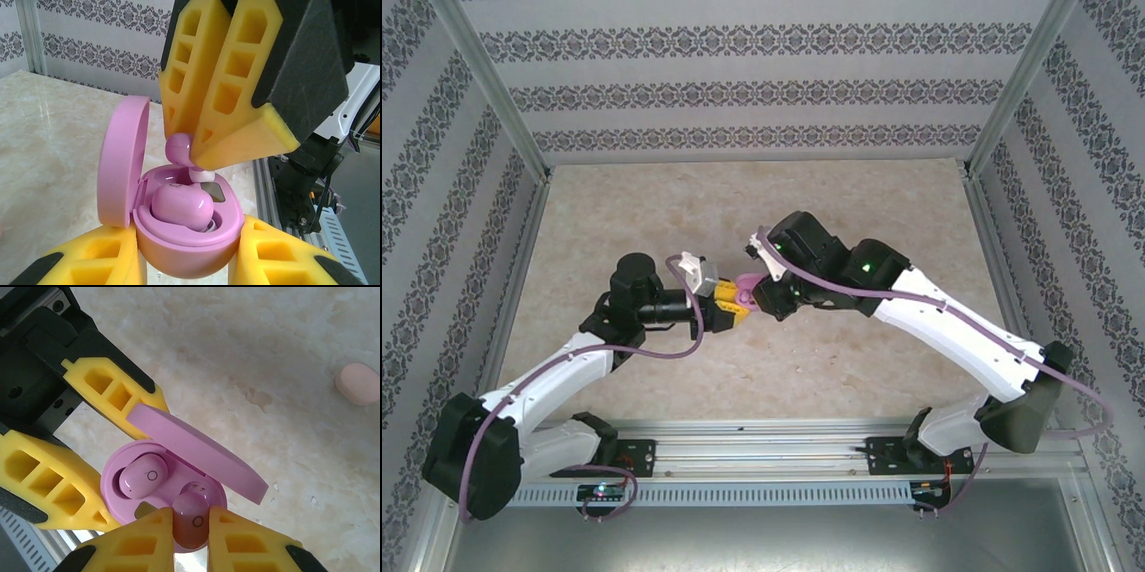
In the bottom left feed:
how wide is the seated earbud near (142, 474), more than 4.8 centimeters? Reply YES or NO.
NO
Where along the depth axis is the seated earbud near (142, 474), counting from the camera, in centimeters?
9.5 centimeters.
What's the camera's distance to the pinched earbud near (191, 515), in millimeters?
About 85 millimeters from the camera.
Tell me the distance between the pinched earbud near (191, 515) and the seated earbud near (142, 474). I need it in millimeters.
I get 26 millimeters.
